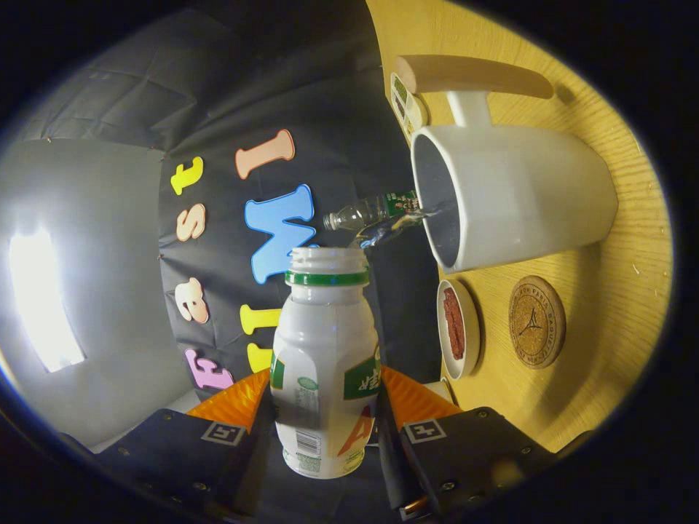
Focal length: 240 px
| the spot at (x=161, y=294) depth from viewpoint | 123 cm |
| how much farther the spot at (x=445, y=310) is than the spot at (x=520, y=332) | 20 cm |
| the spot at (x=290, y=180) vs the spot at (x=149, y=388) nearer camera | the spot at (x=290, y=180) |
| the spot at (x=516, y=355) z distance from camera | 14 cm |
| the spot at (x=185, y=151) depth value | 93 cm |
